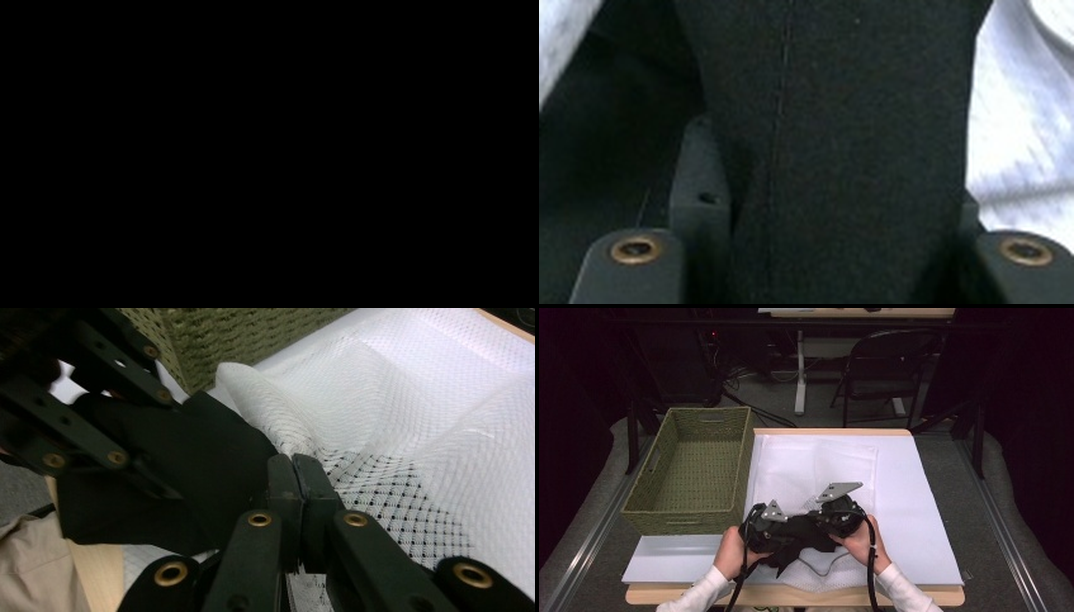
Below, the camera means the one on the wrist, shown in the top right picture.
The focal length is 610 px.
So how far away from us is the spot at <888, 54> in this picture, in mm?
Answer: 82 millimeters.
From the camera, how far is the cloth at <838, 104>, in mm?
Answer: 80 millimeters.
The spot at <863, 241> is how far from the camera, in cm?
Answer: 7.6 centimeters.
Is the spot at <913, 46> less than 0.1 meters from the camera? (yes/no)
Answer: Yes.
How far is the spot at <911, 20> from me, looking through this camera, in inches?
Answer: 3.3 inches.
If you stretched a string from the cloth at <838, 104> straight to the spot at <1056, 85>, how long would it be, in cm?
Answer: 16.2 centimeters.
